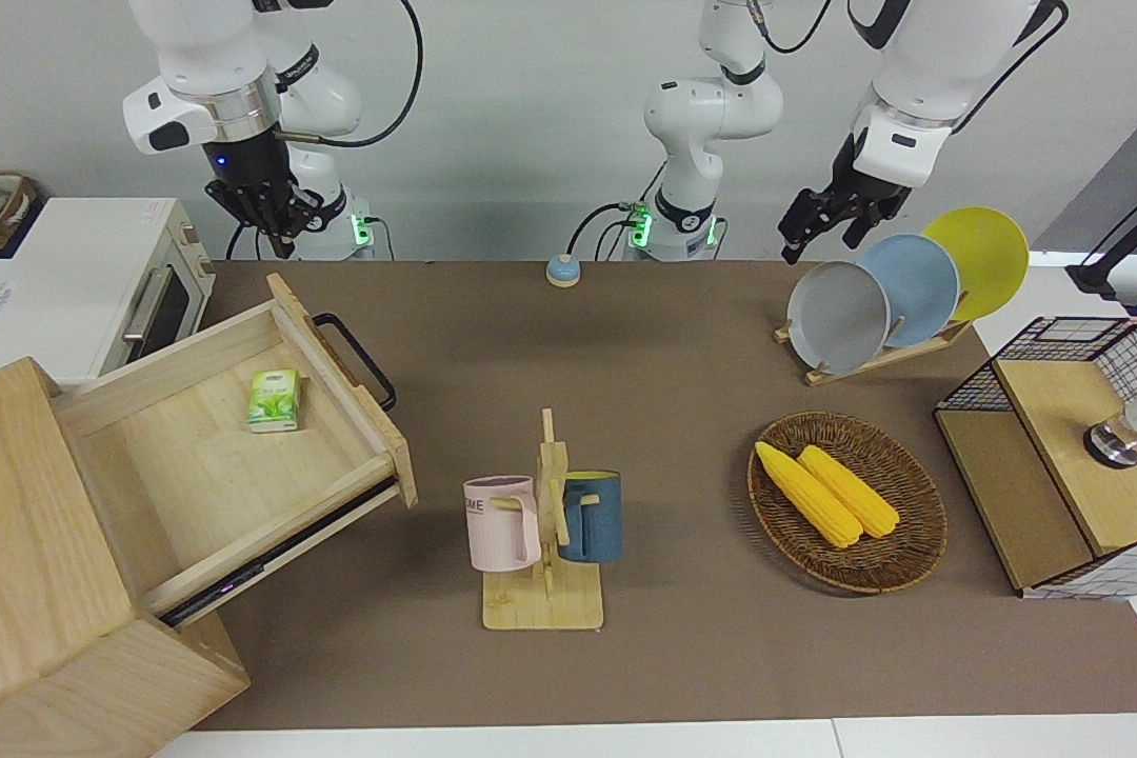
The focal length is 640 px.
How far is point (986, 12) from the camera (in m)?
0.521
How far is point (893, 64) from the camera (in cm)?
59.8
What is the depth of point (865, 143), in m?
0.611
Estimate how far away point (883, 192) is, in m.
0.675
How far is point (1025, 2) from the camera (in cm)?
51.5
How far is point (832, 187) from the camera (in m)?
0.706
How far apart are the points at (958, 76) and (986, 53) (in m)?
0.024
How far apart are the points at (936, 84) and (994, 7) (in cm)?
6.8
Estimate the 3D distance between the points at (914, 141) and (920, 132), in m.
0.012
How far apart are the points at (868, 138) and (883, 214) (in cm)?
19.3
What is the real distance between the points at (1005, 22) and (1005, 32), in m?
0.010
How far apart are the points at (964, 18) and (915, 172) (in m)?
0.124
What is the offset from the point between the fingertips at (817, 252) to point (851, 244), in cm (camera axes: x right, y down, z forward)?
4.4, -1.0, 0.3
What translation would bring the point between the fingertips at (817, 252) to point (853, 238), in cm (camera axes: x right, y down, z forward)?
4.4, -1.7, -0.2
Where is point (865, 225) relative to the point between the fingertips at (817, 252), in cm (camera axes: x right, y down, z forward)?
4.8, -2.7, -2.3
